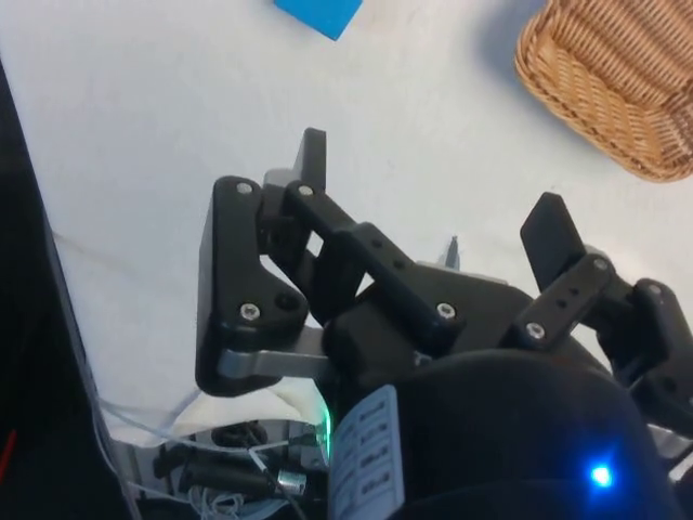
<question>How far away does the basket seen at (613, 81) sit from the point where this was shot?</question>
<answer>The camera is 51.9 cm from the basket seen at (613, 81).</answer>
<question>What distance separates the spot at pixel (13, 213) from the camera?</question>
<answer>121.2 cm or so.</answer>
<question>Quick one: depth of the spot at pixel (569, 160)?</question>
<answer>Depth: 58.3 cm.</answer>
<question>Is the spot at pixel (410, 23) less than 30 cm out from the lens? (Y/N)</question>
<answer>N</answer>
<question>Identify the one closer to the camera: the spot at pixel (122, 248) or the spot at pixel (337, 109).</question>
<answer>That's the spot at pixel (337, 109).</answer>
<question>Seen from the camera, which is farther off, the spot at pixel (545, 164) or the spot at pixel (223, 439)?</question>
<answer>The spot at pixel (223, 439) is more distant.</answer>
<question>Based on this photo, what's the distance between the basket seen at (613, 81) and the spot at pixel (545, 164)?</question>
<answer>My estimate is 9.1 cm.</answer>
